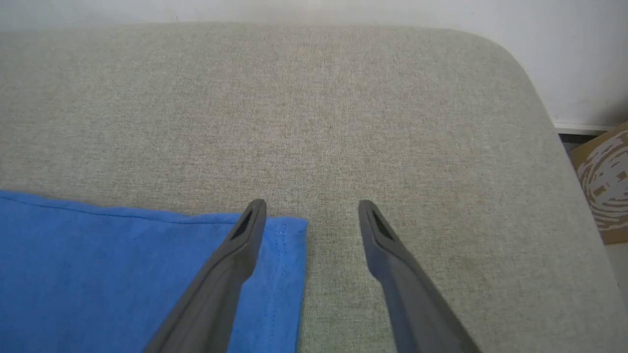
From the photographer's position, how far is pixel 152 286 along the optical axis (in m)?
0.136

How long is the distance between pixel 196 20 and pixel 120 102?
0.250 metres

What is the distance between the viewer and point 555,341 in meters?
0.142

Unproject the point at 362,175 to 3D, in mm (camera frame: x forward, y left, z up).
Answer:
(175, -35, 13)

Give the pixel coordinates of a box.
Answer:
[606, 186]

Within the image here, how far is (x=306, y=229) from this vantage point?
0.502 feet

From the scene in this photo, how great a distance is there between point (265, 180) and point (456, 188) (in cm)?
13.9

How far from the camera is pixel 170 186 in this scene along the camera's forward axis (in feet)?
0.531

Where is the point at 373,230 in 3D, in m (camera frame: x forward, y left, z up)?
(0.090, -0.022, -0.014)

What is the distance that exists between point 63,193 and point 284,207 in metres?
0.149

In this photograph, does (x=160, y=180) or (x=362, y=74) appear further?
(x=362, y=74)

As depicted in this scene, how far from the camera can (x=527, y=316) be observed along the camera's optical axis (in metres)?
0.146

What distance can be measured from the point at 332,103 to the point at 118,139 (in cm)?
16.7

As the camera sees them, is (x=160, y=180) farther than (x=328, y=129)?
No

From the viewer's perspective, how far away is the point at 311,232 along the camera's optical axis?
155mm

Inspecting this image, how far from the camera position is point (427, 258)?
15.4 cm

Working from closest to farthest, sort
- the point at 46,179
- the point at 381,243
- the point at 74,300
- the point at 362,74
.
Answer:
the point at 381,243 → the point at 74,300 → the point at 46,179 → the point at 362,74

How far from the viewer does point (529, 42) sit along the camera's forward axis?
1.229 feet
